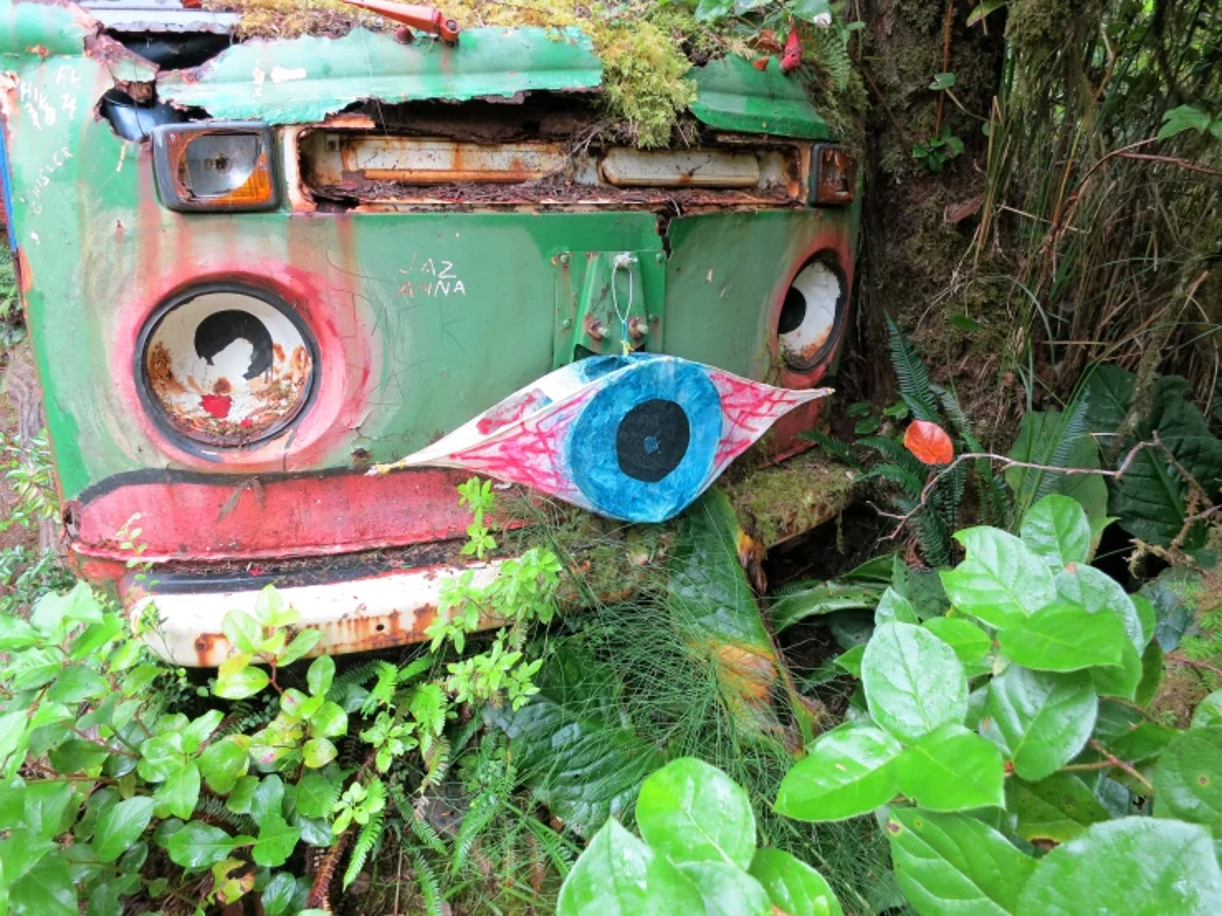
distance from the rusted grille vent @ column 541, row 174 to the headlight housing @ column 225, row 366 (centimetres): 46
viewer distance to the headlight housing @ column 225, row 366 (centimetres): 121
3D distance between the spot at pixel column 493, row 594 and the pink veined eye design @ column 619, row 434 (centimetres): 25
camera-to-pink veined eye design @ column 619, row 434 distance (centimetres): 122
the spot at pixel column 475, row 240 → the spot at pixel column 404, row 238 length (centimetres): 9
the spot at pixel column 839, row 620 camera distance (centimetres): 149
camera depth of the rusted grille vent @ column 541, row 174 (centimetres): 126
